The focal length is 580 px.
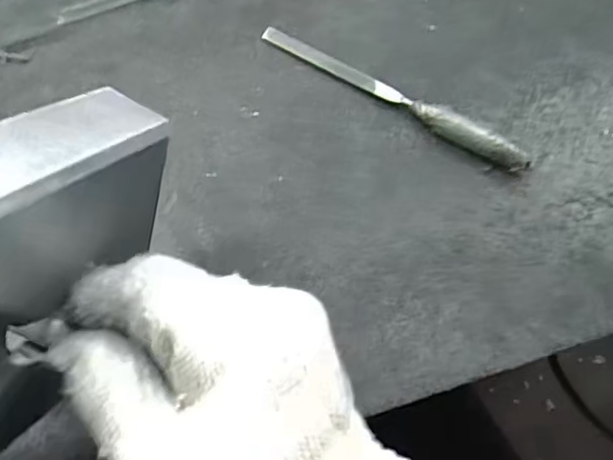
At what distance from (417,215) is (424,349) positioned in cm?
7.7

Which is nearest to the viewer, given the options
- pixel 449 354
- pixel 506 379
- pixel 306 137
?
pixel 449 354

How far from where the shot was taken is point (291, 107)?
0.354 m

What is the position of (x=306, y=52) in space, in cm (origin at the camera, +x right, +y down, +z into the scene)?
(0.0, -11.2, 36.3)

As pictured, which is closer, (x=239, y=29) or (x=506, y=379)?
(x=239, y=29)

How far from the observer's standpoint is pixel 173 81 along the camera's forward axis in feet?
1.159

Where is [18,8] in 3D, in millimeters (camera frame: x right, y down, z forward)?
(-181, -139, 362)

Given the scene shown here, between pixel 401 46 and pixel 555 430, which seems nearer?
pixel 401 46

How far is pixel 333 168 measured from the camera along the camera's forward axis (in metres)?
0.345

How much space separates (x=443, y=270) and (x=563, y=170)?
9.9 centimetres

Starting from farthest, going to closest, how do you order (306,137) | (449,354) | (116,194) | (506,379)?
(506,379), (306,137), (449,354), (116,194)

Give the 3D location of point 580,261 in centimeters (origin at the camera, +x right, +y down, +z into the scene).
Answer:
(15.8, 1.8, 33.4)

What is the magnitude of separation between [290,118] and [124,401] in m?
0.212

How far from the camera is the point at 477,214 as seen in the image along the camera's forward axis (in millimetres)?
341

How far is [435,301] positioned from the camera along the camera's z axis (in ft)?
1.065

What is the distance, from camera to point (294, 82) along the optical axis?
1.172 ft

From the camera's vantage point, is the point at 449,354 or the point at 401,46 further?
the point at 401,46

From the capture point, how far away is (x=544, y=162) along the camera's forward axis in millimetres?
350

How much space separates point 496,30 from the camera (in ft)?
1.213

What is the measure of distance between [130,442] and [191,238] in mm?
158

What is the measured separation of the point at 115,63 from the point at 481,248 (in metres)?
0.248

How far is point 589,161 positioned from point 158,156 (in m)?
0.259

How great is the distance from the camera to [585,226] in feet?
1.116
